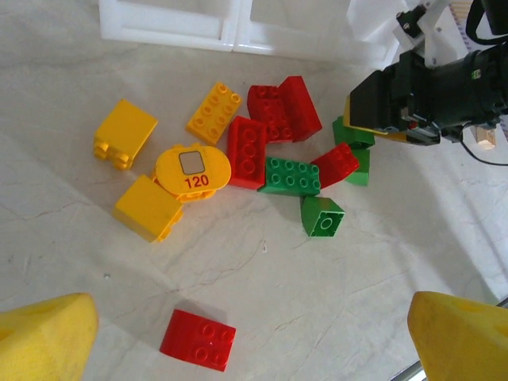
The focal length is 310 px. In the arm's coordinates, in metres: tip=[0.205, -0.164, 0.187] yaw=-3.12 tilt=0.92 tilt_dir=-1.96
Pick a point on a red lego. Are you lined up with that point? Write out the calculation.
Red lego: pixel (198, 340)
Spot straight below the gripper: (145, 310)
Offset right in the image ≈ 0.038 m
Offset up in the image ≈ -0.022 m
Image right, in the arm's axes = (cos(yaw), sin(yaw)) = (cos(-3.12), sin(-3.12)) = (-1.000, -0.022)
Image up, in the arm's axes = (-sin(yaw), cos(yaw)) = (0.022, -1.000)
Move = offset right · image right + offset up · image up = 0.038 · (-1.000, -0.022) + (-0.022) · (0.022, -1.000) = (-0.038, 0.021) m
New position = tip + move = (0.205, -0.164) + (-0.038, 0.021) = (0.167, -0.143) m
Distance to move = √((-0.038)² + 0.021²) = 0.043 m
Lined up (within 0.02 m)? 0.043 ≥ 0.02, so no
